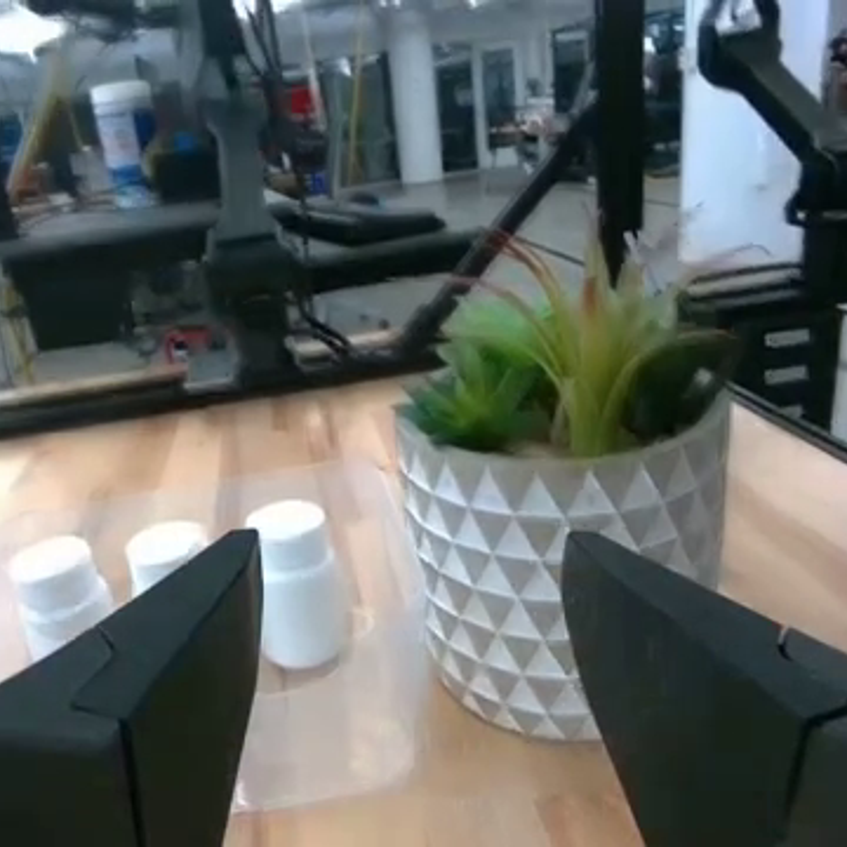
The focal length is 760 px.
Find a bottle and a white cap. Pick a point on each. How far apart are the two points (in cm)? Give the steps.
Bottle: pixel (304, 610), depth ≈ 36.1 cm
White cap: pixel (288, 521), depth ≈ 35.9 cm
Gap in the image plane ≈ 4.3 cm
Depth gap = 36.1 − 35.9 = 0.2 cm
Total distance = √(gap in the image plane² + depth gap²) = √(4.3² + 0.2²) = 4.3 cm
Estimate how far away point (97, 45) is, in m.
1.320
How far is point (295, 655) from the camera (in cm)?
37.2
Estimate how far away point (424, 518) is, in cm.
30.9
